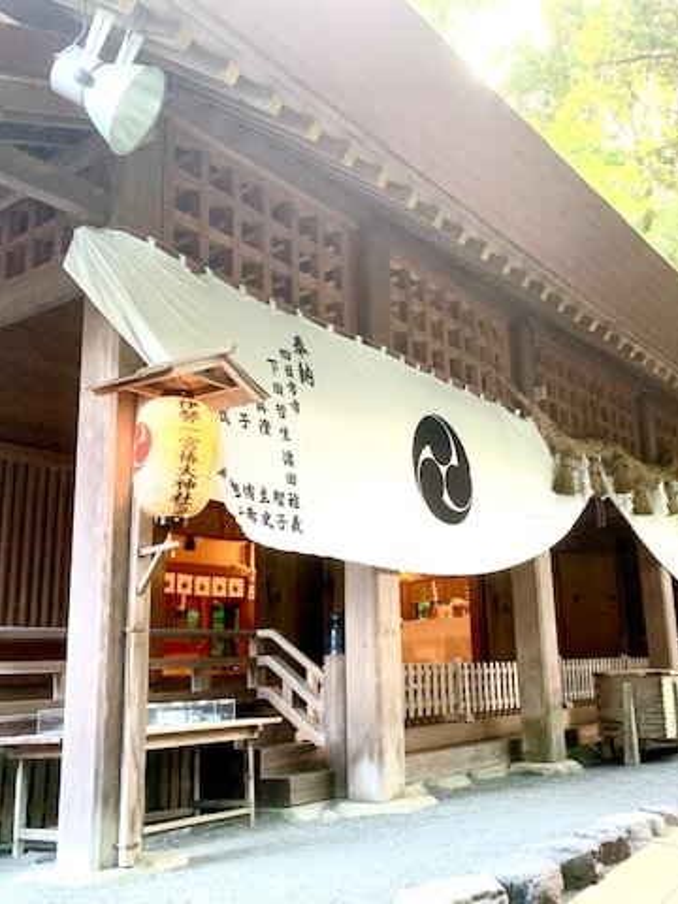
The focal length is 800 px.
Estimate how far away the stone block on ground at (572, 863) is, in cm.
367.8
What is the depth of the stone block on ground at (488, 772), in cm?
735.2
